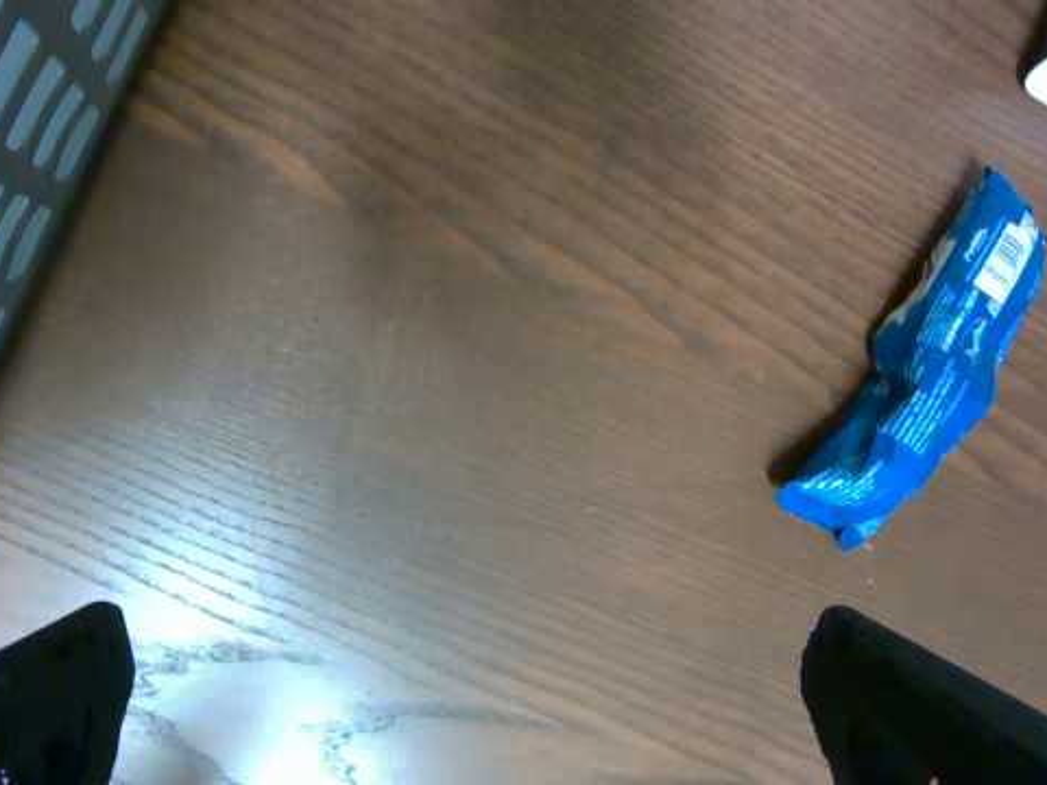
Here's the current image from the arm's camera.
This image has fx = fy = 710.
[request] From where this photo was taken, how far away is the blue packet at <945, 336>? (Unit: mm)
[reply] Looks like 300mm.
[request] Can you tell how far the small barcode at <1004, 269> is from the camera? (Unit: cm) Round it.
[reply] Roughly 31cm from the viewpoint.
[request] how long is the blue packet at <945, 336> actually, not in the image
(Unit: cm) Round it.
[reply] Around 16cm, longest side.
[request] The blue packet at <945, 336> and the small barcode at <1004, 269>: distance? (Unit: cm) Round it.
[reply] About 4cm.
